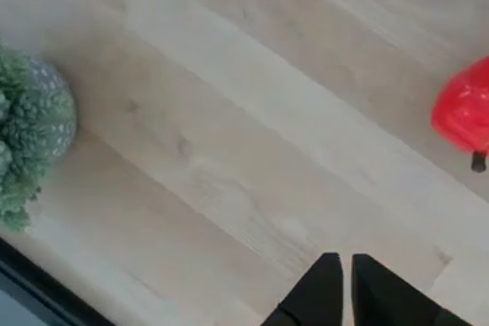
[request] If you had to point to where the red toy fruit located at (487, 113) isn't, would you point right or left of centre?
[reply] Left
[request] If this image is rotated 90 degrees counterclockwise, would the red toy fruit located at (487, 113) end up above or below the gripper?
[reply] Above
